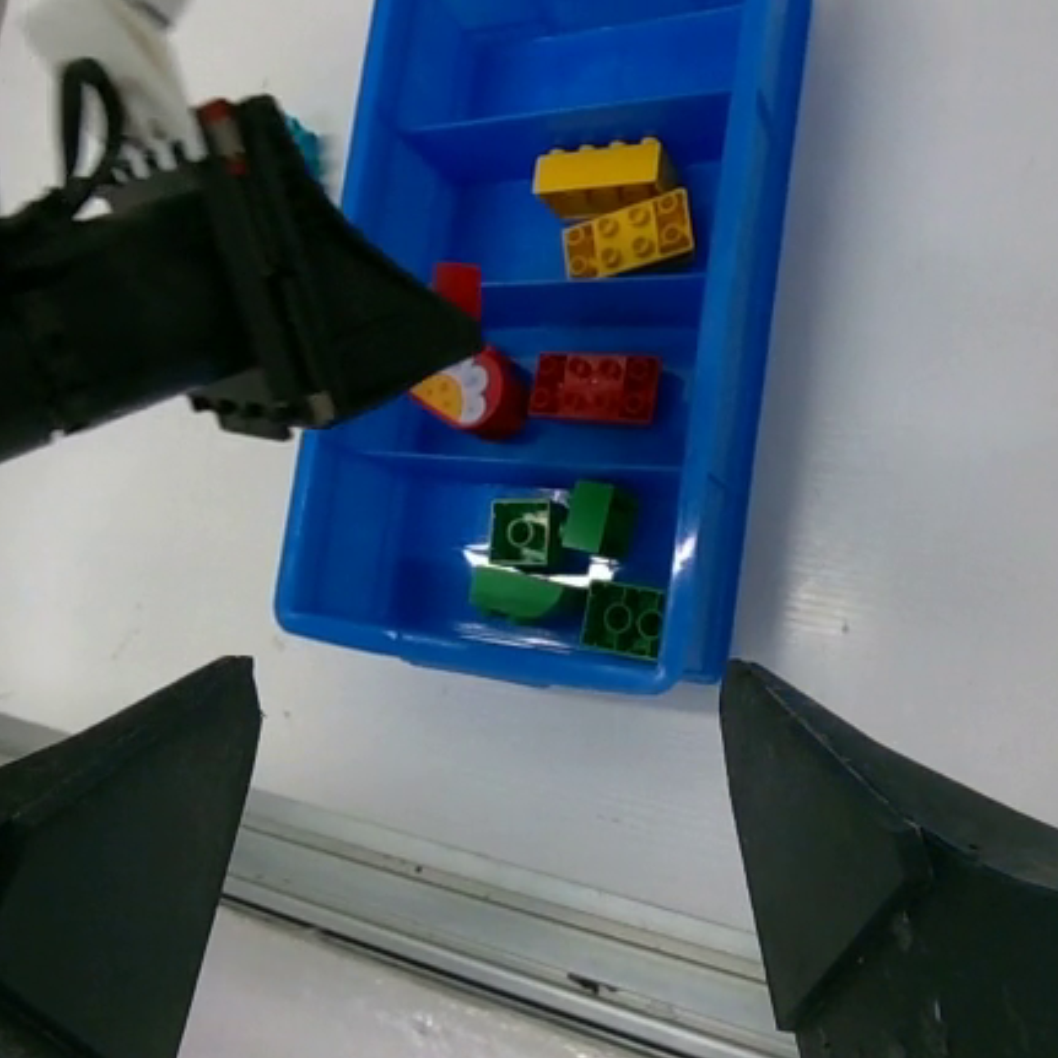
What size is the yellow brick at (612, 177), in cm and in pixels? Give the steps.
Actual span ~ 6.8 cm
Endpoints: (533, 189), (674, 168)
Span in the image = sqrt((674 - 533)**2 + (189 - 168)**2) = 143 px
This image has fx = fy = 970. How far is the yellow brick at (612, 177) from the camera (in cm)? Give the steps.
Distance from the camera = focal length * actual span / span in the image = 970 * 6.8 / 143 = 46.1 cm
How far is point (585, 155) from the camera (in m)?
0.461
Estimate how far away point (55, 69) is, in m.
0.268
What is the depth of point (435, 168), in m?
0.508
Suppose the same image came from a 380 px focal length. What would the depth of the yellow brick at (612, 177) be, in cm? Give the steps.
Distance from the camera = focal length * actual span / span in the image = 380 * 6.8 / 143 = 18.1 cm
